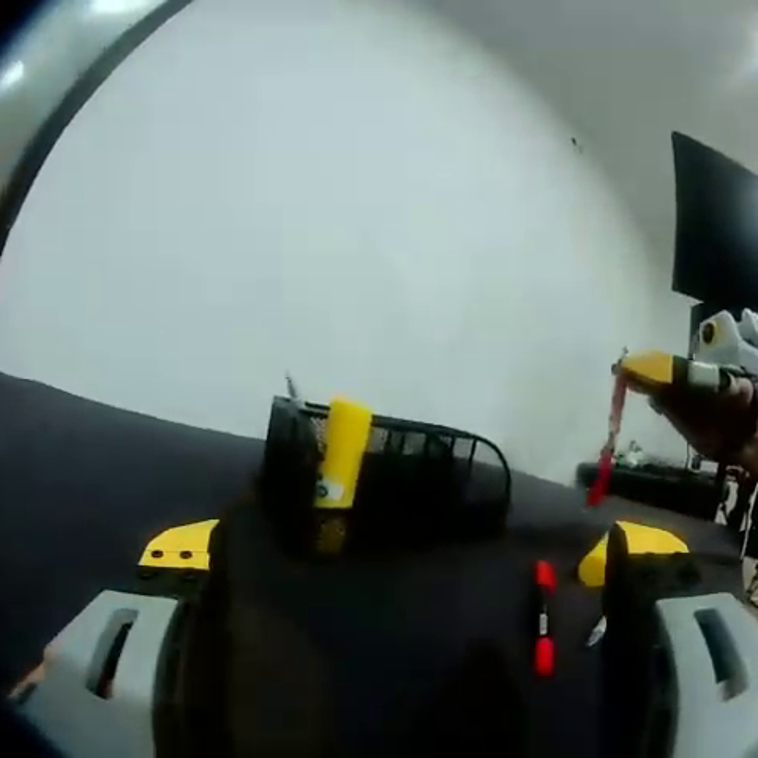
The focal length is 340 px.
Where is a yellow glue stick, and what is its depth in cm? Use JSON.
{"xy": [341, 455], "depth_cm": 21.4}
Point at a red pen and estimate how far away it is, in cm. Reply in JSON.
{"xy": [605, 458], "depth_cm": 24.1}
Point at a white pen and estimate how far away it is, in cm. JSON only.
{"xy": [599, 630], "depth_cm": 13.3}
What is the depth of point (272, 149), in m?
0.519
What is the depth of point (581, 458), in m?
1.275
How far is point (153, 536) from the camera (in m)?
0.147
